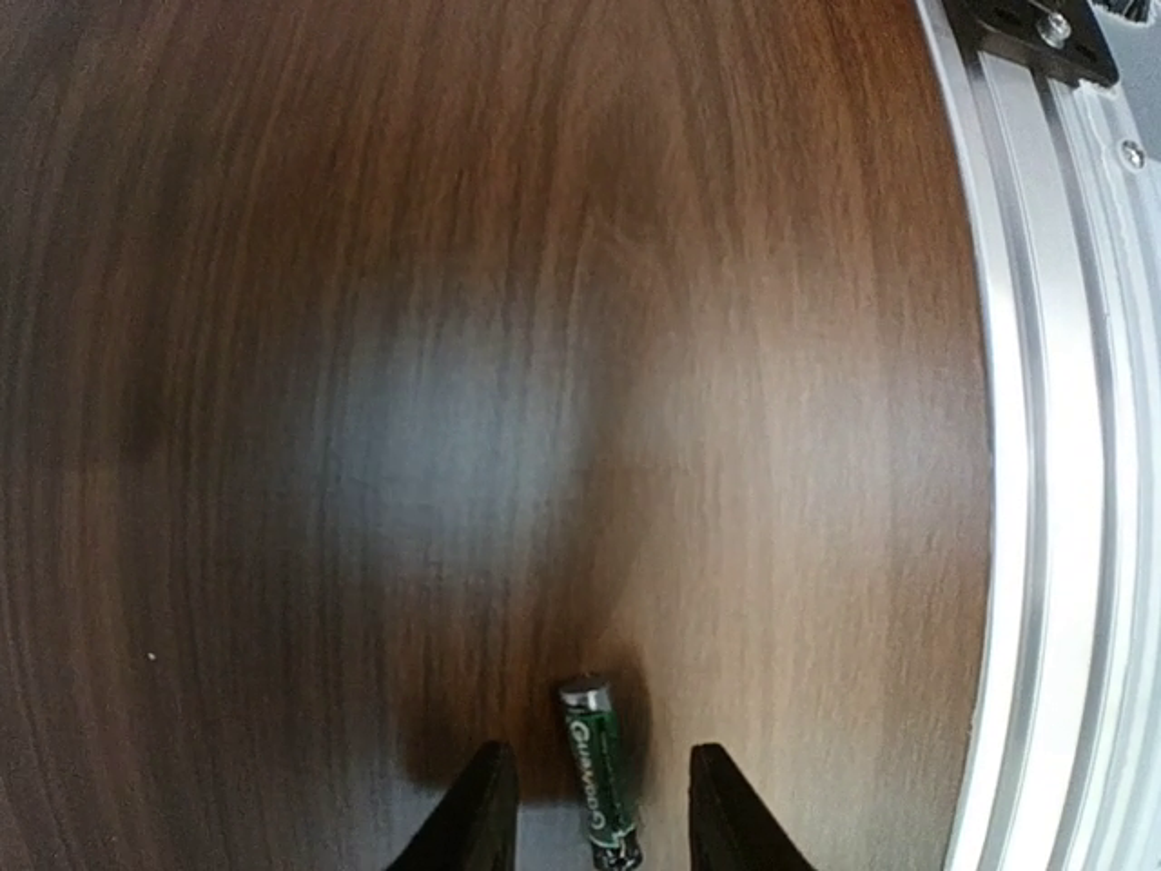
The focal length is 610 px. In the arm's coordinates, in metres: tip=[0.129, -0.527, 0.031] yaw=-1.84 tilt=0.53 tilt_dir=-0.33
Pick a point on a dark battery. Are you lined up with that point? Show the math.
Dark battery: at (586, 697)
Spot straight below the gripper: (599, 741)
Offset right in the picture ≈ -0.002 m
Offset up in the picture ≈ 0.009 m
Picture right, in the arm's axes = (cos(yaw), sin(yaw)) = (cos(-1.84), sin(-1.84)) = (-0.266, -0.964)
Picture up, in the arm's axes = (-sin(yaw), cos(yaw)) = (0.964, -0.266)
Move = offset right · picture right + offset up · picture up = -0.002 · (-0.266, -0.964) + 0.009 · (0.964, -0.266) = (0.009, 0.000) m
Goal = tip + move = (0.129, -0.527) + (0.009, 0.000) = (0.138, -0.527) m
Distance to move = √(0.009² + 0.000²) = 0.009 m
Lined up (within 0.02 m)? 0.009 < 0.02, so yes
